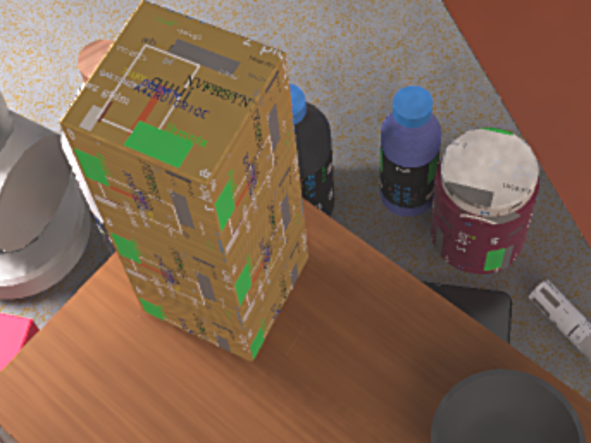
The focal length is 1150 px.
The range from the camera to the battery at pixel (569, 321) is 91.6cm.
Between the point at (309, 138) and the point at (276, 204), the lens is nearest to the point at (276, 204).
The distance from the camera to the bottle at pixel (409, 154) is 89.6cm.
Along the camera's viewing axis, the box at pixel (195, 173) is 45.5cm out.
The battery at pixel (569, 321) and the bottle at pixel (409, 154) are 18.2cm apart.
